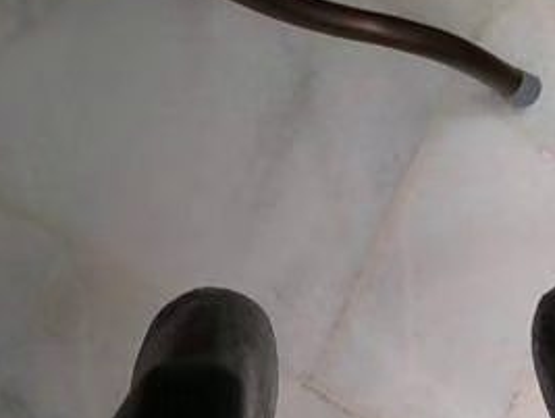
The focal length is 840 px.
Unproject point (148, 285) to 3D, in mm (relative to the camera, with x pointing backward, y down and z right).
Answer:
(-656, 61, -101)

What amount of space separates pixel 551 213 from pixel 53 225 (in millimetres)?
395

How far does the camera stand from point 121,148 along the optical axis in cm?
67.7

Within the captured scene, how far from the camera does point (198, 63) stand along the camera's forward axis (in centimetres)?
68.9

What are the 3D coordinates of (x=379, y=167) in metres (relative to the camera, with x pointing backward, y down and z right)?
(-0.670, -0.032, 0.081)

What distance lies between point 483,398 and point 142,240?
0.29 metres

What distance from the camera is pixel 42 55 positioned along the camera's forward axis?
69.3cm

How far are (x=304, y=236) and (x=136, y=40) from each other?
0.21 metres

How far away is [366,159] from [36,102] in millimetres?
268

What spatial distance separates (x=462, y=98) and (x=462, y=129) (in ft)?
0.08

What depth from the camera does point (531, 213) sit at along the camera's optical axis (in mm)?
661

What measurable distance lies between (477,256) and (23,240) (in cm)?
35.7

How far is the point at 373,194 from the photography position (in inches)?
26.22

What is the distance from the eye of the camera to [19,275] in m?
0.66

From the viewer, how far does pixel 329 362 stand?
0.64 m

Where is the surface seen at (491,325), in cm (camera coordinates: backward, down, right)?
(-64.5, 9.1, 16.8)

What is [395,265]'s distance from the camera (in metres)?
0.66

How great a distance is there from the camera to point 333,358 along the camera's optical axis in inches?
25.30
